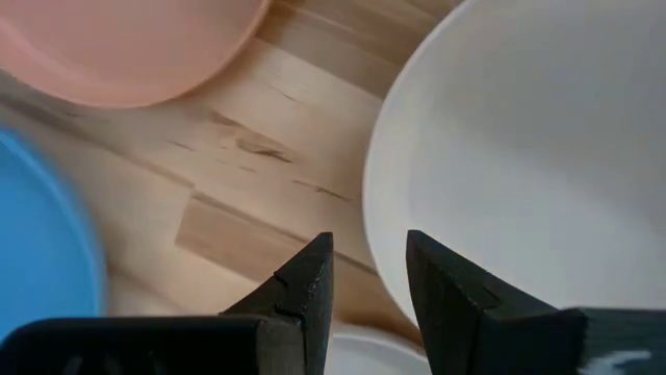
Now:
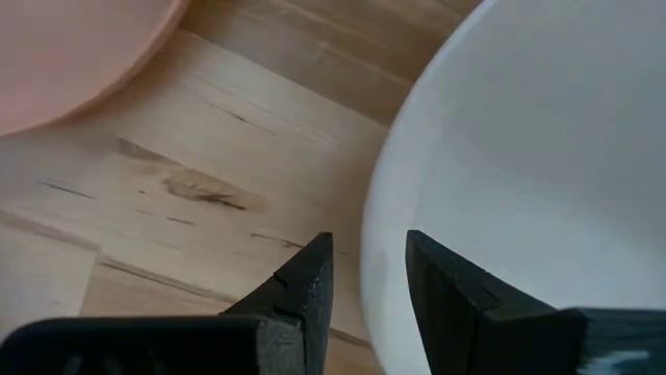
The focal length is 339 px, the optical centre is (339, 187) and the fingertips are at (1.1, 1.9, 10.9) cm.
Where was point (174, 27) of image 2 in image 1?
[251, 36]
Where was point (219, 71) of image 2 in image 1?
[277, 64]
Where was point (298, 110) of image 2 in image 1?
[330, 93]
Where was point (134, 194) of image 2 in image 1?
[218, 148]
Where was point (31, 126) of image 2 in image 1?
[161, 100]
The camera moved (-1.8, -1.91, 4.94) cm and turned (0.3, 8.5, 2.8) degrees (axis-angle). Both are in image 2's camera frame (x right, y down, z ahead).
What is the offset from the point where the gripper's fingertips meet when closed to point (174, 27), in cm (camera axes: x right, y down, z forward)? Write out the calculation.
Same point in image 1: (251, 36)
Lens distortion: small, but the point shifts too little to triangulate reliably
Depth by eye ≈ 10.6 cm
Right of the camera = (x − centre x) × depth / focal length = (174 − 339) × 10.6 / 339 = -5.2 cm
Down from the camera = (y − centre y) × depth / focal length = (27 − 187) × 10.6 / 339 = -5.0 cm
From the fingertips = (right, down, depth) − fingertips = (-5.2, -5.0, 10.6) − (1.1, 1.9, 10.9) = (-6.3, -6.9, -0.3) cm
Would closing now pinch that exact spot? no
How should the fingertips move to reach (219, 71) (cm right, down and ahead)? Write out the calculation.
Same point in image 1: (277, 64)
Lens distortion: small
With the camera's turn undone = (277, 64) rotated by (-0.3, -8.5, -2.8) degrees = (217, 66)
Parallax in y = 66 − 71 = -5 px, too small to triangulate
Depth by eye ≈ 11.6 cm
Right of the camera = (x − centre x) × depth / focal length = (219 − 339) × 11.6 / 339 = -4.1 cm
Down from the camera = (y − centre y) × depth / focal length = (71 − 187) × 11.6 / 339 = -4.0 cm
From the fingertips = (right, down, depth) − fingertips = (-4.1, -4.0, 11.6) − (1.1, 1.9, 10.9) = (-5.2, -5.9, 0.7) cm
Would closing now pinch that exact spot? no
